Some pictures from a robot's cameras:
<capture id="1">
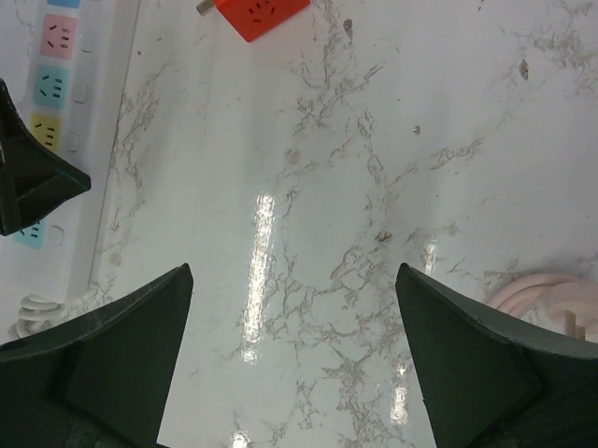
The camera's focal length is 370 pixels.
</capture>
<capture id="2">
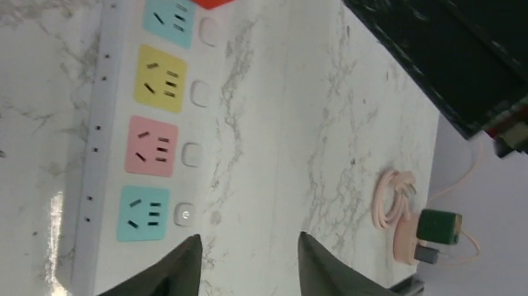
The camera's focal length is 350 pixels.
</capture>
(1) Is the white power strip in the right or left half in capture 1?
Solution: Left
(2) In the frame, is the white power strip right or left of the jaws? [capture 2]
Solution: Left
